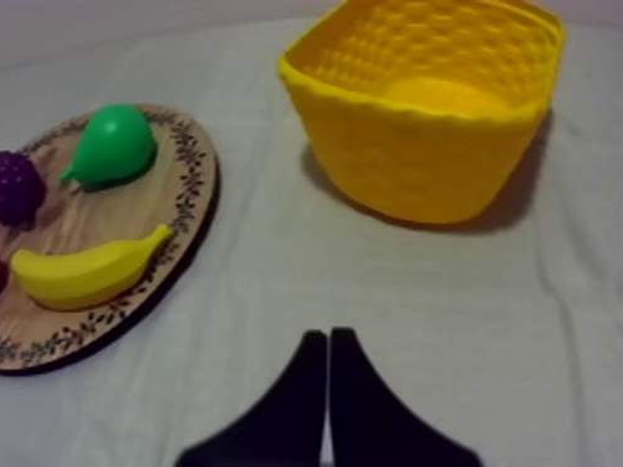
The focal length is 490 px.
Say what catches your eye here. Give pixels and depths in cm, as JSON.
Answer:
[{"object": "pear", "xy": [111, 144], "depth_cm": 38.3}]

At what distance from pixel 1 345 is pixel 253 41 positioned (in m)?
0.45

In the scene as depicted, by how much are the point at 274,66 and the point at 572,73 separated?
334mm

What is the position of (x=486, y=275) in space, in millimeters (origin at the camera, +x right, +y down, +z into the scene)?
(117, 28, 307)

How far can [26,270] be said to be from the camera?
31.5 cm

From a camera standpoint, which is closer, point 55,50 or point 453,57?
point 453,57

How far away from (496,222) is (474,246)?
0.098 ft

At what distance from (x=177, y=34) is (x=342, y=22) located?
0.34m

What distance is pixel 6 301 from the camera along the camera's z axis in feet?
1.12

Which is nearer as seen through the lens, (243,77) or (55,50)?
(243,77)

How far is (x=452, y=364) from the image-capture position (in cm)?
27.0

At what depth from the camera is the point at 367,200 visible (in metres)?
0.34

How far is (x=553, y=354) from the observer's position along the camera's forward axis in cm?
26.1

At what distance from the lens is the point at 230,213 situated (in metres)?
0.38

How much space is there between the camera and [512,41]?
0.38m

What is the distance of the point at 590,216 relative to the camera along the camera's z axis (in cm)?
32.6

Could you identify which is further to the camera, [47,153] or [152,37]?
[152,37]

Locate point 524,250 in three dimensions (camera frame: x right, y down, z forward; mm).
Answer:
(148, 12, 316)
